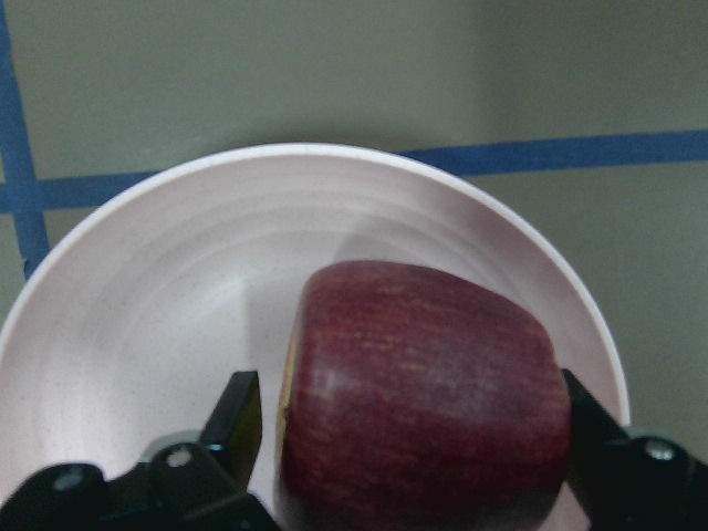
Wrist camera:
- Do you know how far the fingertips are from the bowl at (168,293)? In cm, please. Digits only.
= 8.0
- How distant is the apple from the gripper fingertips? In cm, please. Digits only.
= 5.7
